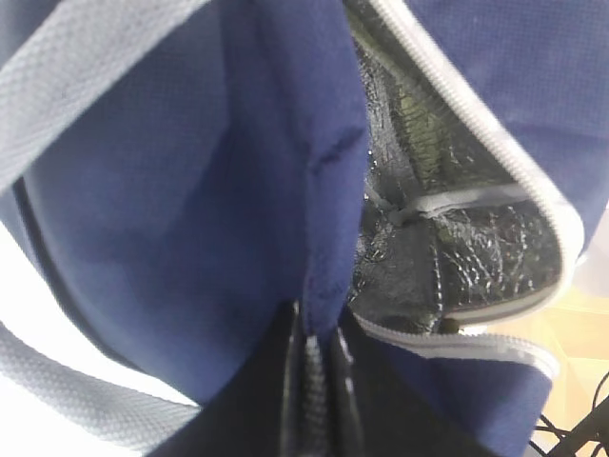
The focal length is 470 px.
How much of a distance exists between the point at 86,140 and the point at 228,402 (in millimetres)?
80

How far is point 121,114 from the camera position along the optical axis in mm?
119

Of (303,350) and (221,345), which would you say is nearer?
(303,350)

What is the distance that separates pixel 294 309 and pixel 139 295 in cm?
4.7

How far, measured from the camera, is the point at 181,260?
129 mm

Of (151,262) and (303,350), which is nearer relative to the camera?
(303,350)

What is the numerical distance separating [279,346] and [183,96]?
6.8cm

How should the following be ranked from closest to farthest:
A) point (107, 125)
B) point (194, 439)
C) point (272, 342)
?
point (194, 439) < point (272, 342) < point (107, 125)

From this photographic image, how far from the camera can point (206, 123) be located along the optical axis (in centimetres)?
12.4

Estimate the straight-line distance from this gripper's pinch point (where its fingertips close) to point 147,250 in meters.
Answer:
0.051

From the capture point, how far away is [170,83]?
11.9 cm

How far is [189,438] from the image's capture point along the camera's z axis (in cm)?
6.5

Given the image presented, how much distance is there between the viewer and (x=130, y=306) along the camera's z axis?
13.0 centimetres

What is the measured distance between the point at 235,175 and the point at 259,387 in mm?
64

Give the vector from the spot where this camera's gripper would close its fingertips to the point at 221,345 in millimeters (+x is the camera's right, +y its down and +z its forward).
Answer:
(-25, 5, 9)

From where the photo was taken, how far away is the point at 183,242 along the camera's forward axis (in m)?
0.129

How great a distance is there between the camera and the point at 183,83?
0.393ft

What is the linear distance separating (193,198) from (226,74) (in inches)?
1.34

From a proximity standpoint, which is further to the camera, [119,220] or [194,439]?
[119,220]

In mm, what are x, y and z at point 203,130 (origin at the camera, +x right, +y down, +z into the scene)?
(-27, -22, 124)

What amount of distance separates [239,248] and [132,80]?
0.051 metres

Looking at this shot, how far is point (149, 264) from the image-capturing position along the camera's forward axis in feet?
0.421

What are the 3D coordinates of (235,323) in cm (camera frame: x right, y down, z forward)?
(-1.9, 3.0, 12.9)

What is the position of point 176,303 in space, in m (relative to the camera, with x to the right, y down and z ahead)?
(-0.035, 0.025, 0.129)

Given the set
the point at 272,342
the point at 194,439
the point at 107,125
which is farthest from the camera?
the point at 107,125
